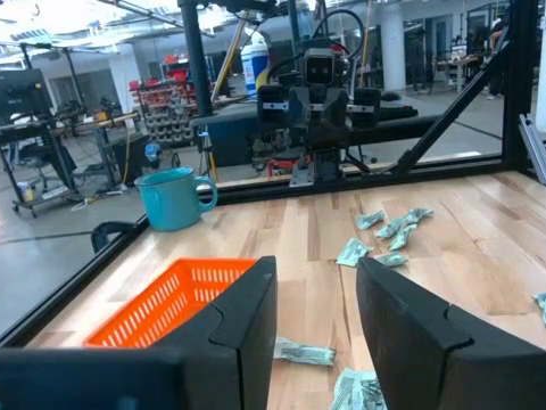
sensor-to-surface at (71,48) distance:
9.9 ft
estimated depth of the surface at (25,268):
7.4 ft
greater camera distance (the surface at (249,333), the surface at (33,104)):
The surface at (33,104)
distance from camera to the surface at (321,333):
1.0 ft
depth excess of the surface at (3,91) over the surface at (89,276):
7.7 ft
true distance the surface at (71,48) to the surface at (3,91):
2.0 ft
